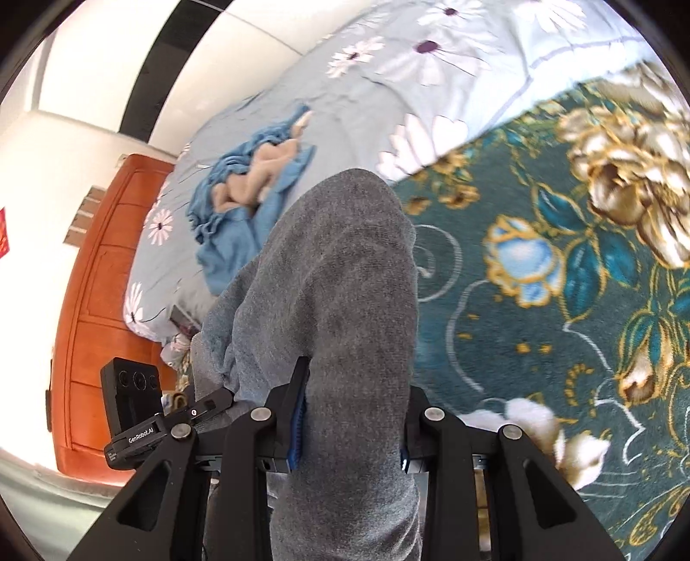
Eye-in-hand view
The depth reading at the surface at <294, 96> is 638 mm.
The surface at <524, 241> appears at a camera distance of 187 mm.
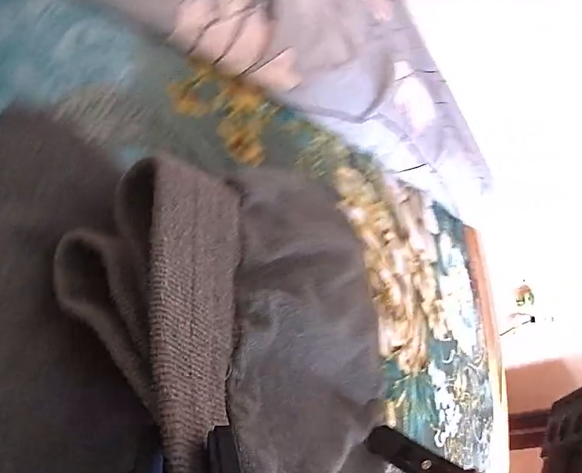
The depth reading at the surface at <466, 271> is 926 mm.
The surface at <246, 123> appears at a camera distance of 387 mm.
